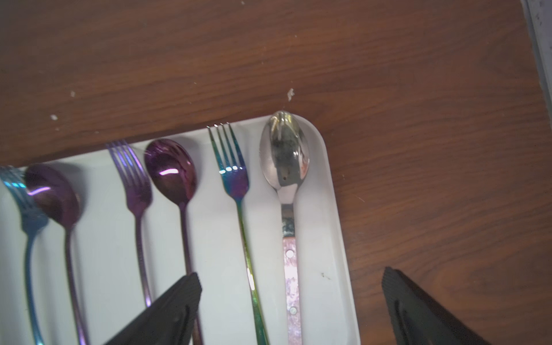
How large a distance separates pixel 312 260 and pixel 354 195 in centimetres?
6.7

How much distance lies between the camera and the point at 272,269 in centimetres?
17.6

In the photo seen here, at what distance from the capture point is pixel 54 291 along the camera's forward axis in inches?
7.26

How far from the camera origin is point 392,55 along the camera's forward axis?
0.178 metres

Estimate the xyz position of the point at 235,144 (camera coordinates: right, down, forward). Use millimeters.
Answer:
(-40, -24, 174)

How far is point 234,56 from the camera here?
185mm

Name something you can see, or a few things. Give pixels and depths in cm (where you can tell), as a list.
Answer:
- mirror-bright oval spoon [283,155]
- slim iridescent fork [233,179]: 17.3 cm

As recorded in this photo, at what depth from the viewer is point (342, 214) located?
176 millimetres

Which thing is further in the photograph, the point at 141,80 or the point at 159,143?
the point at 141,80

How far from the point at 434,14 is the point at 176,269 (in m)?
0.325

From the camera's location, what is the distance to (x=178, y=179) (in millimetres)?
167

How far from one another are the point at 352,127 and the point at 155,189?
19.2cm

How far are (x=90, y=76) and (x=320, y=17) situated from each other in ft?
0.758

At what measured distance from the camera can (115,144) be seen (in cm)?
17.2

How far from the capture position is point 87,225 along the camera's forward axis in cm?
18.4

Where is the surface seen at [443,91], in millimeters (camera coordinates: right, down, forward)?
(149, -69, 175)
